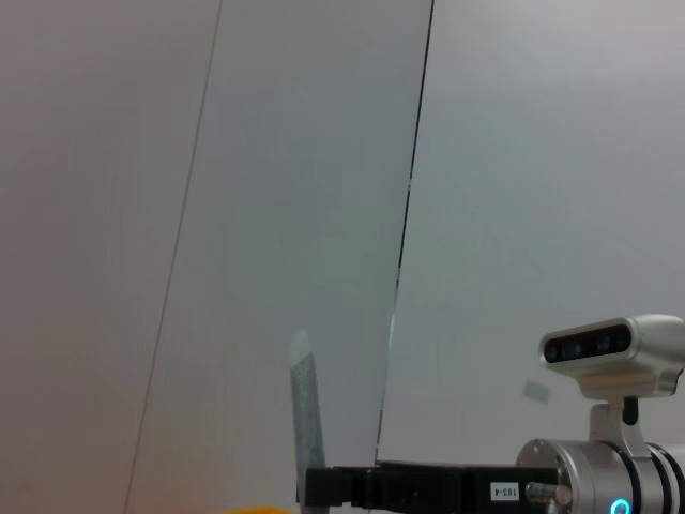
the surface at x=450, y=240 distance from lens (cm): 87.5
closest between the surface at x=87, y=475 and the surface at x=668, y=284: surface at x=87, y=475
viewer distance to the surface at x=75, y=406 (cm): 48.8
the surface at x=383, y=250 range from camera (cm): 86.3
